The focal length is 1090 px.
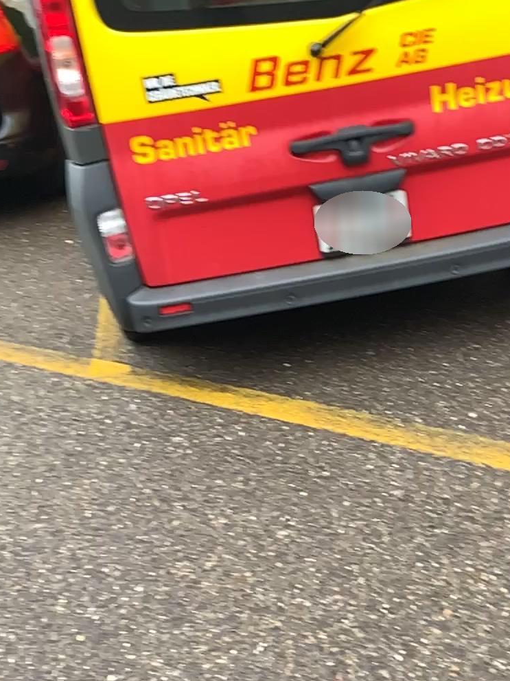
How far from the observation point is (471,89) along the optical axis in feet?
11.5

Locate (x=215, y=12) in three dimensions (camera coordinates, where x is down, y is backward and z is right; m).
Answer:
(-0.99, -3.41, -0.12)

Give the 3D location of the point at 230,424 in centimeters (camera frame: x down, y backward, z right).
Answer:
(27, -349, -8)

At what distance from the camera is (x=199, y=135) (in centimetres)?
350

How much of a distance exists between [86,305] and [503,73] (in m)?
1.99

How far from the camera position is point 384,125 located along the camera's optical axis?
11.6 ft

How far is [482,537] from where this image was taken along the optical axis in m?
2.66

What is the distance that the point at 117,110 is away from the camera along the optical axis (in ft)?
11.4

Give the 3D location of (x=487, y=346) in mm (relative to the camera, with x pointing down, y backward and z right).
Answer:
(22, -3730, 801)

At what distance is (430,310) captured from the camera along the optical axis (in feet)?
13.5

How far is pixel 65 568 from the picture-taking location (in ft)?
9.36

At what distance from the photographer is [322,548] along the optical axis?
274cm

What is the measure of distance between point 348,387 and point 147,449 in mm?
694

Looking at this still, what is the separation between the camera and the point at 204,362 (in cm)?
397
